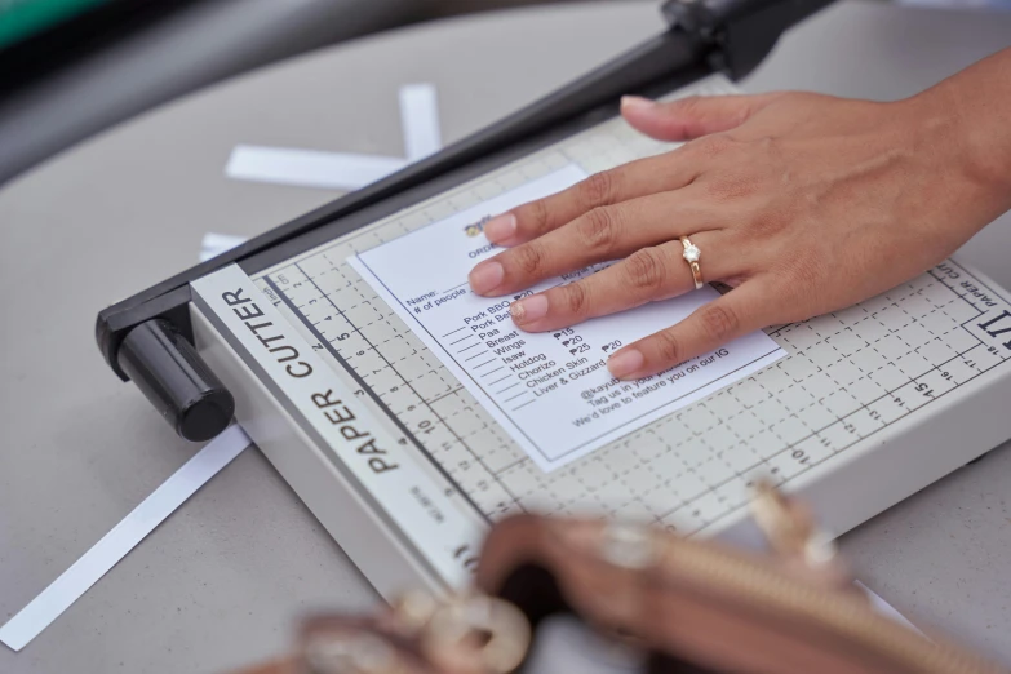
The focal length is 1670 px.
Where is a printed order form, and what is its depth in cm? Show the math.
Pixel: (553, 362)
Opposite edges: (351, 257), (704, 397)
Size in pixels = √((704 - 351)² + (397 - 257)²) = 380 px
Physical size ≈ 14.5 cm
Distance = focal length · physical size / size in pixels = 1670 · 14.5 / 380 = 63.7 cm
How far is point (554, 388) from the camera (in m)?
0.62
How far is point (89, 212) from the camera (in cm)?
77.0
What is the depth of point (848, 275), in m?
0.65
